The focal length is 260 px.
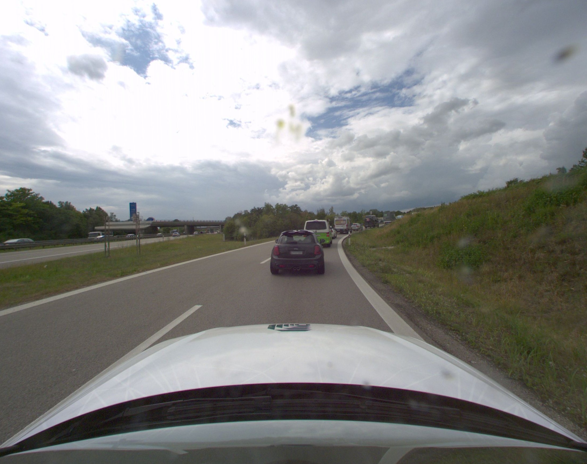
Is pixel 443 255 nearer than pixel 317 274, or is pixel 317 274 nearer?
pixel 317 274

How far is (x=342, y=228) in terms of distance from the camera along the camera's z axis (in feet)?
127

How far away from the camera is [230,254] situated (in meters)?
14.7

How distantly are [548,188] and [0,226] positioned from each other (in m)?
75.2

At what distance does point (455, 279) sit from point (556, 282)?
214 centimetres

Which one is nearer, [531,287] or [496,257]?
[531,287]

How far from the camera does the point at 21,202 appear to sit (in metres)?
52.6

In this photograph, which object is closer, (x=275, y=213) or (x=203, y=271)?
(x=203, y=271)

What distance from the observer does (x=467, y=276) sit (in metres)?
8.37

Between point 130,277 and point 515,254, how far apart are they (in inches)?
462

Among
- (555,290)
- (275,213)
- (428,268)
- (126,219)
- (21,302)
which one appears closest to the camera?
(21,302)

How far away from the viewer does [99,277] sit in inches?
324

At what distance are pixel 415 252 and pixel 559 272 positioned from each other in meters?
7.25

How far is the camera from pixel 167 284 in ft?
22.9

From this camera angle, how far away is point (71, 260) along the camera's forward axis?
14.3 meters

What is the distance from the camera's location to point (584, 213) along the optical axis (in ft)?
25.0

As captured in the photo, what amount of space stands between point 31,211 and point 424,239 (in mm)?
74426

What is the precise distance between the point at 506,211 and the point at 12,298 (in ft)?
52.4

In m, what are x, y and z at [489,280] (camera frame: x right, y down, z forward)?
(5.50, 1.34, 7.54)

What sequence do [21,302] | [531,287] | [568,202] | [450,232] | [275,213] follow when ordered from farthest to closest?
[275,213] → [450,232] → [568,202] → [531,287] → [21,302]

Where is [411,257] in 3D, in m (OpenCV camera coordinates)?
(5.59, 1.20, 12.61)

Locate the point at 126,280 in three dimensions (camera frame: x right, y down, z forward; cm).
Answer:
(-489, 141, 745)

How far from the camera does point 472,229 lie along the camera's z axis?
1137 centimetres
